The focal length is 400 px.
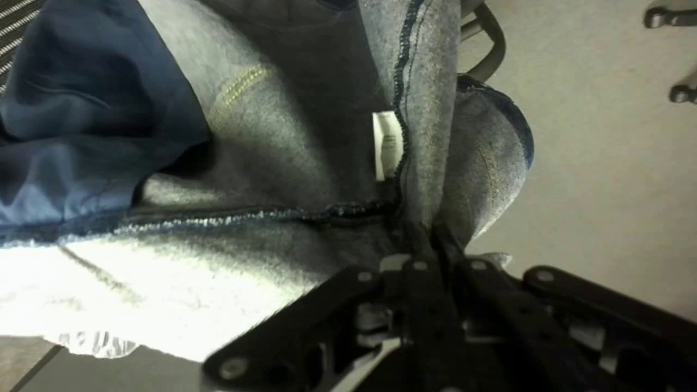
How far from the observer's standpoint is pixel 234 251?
15.2 cm

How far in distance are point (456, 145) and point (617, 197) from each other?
154.9 cm

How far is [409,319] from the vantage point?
95 millimetres

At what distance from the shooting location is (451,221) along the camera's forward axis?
163mm

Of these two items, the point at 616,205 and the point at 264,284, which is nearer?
the point at 264,284

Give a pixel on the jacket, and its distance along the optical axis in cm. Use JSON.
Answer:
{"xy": [294, 142], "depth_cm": 18.1}

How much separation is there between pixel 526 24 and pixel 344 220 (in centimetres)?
116.3

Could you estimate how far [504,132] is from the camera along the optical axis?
0.183 m

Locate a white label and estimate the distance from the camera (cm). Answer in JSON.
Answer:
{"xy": [388, 146], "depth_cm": 17.3}

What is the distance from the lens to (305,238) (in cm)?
15.7

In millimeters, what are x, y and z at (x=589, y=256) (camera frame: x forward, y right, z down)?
(1600, 955, 235)

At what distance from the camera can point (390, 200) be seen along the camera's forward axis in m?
0.168

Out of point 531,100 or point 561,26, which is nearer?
point 561,26

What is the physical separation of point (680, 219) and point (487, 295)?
1.819 meters

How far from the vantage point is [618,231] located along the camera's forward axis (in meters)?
1.523

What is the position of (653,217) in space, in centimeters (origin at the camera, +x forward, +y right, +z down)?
(147.7, 111.9, 7.4)

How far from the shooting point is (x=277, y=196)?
17.0 centimetres

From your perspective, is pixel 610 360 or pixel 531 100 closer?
pixel 610 360
